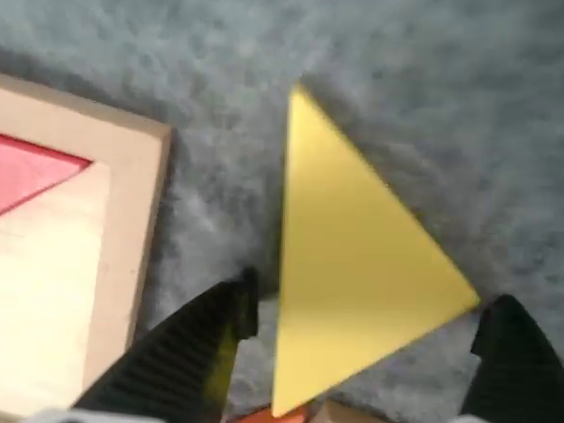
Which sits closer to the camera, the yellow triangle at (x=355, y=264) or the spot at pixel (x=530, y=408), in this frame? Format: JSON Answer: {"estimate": "spot at pixel (x=530, y=408)"}
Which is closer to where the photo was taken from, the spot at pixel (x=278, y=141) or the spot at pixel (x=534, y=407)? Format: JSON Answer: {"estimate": "spot at pixel (x=534, y=407)"}
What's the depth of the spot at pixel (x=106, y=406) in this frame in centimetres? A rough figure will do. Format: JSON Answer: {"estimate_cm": 7}
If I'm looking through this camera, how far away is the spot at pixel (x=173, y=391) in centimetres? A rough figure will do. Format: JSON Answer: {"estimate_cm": 8}
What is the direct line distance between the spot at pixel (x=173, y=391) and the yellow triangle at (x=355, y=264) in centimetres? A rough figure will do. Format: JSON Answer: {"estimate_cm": 5}
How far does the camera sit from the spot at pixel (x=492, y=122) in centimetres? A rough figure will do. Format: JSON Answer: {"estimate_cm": 9}
